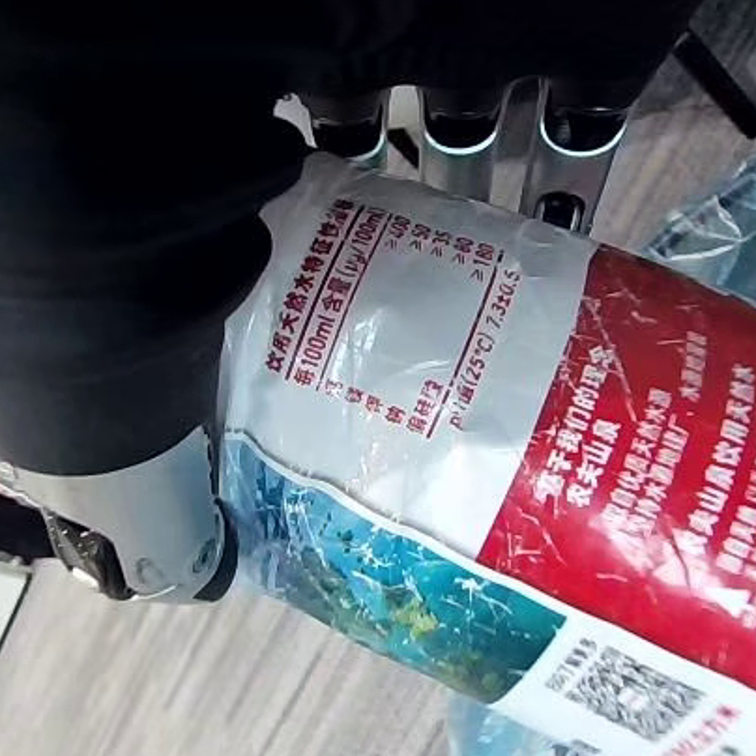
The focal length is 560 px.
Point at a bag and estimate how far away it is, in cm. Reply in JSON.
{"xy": [657, 517], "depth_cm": 7.8}
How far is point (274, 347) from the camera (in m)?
0.08
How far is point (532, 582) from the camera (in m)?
0.08
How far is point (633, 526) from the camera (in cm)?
7.8
